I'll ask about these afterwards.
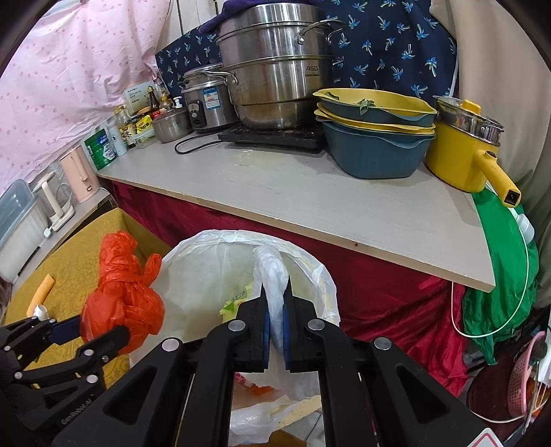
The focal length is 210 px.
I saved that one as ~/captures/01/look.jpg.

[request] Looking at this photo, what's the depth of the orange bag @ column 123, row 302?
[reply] Roughly 13.4 cm
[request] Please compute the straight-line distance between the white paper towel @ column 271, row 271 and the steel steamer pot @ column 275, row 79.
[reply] Roughly 42.1 cm
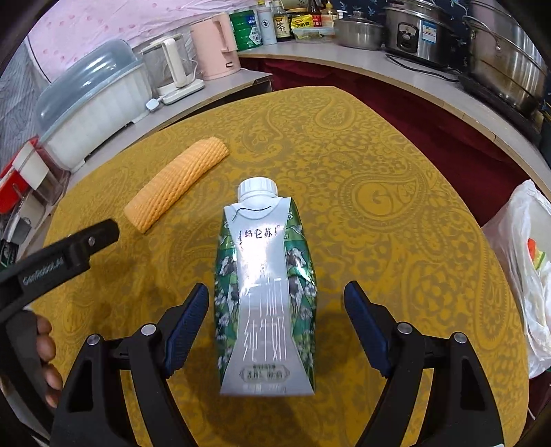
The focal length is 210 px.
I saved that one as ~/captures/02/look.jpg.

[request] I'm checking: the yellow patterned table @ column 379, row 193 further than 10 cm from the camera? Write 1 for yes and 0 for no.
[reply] 1
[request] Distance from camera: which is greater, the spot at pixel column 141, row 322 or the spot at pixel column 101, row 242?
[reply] The spot at pixel column 141, row 322
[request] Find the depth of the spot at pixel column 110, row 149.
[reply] Roughly 41.7 cm
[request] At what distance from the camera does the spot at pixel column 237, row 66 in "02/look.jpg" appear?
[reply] Roughly 56.9 cm
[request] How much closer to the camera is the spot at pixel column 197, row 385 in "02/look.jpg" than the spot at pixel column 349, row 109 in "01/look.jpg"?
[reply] 14.3 cm
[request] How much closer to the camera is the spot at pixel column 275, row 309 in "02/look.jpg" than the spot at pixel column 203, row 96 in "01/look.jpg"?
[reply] 47.7 cm
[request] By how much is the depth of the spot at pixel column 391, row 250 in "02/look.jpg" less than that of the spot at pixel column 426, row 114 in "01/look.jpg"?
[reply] 8.4 cm
